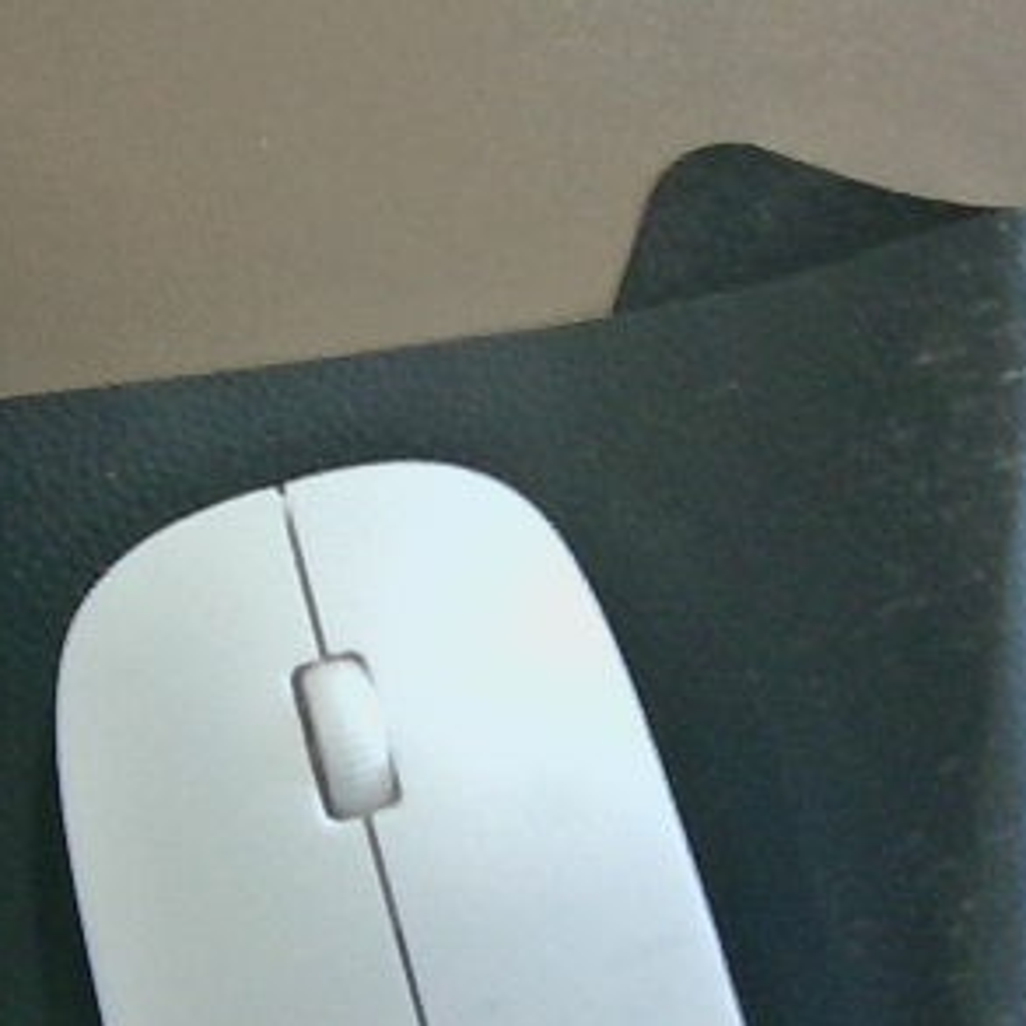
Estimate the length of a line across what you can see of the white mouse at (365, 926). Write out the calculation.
Actual span ≈ 5.9 cm
Edges: (99, 993), (683, 847)
Span in the image = √((683 − 99)² + (993 − 847)²) = 602 px
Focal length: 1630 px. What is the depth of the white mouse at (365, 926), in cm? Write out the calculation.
Depth = focal length × actual span / span in the image = 1630 × 5.9 / 602 = 16.0 cm
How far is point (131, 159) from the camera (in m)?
0.186
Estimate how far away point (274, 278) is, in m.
0.185
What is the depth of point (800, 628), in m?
0.182
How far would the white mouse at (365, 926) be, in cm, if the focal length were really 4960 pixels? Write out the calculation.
Depth = focal length × actual span / span in the image = 4960 × 5.9 / 602 = 48.6 cm
